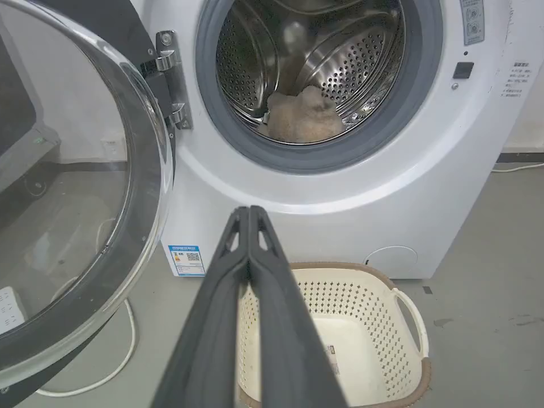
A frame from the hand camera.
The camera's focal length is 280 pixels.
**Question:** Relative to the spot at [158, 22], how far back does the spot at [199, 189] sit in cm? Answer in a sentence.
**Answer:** It's 15.1 cm deeper.

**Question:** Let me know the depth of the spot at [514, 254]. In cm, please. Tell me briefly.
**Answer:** 75.3 cm or so.

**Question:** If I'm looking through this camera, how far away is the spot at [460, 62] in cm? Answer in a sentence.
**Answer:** It's roughly 38.4 cm from the lens.

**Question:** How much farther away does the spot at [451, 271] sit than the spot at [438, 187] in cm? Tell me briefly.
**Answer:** 22.5 cm more distance.

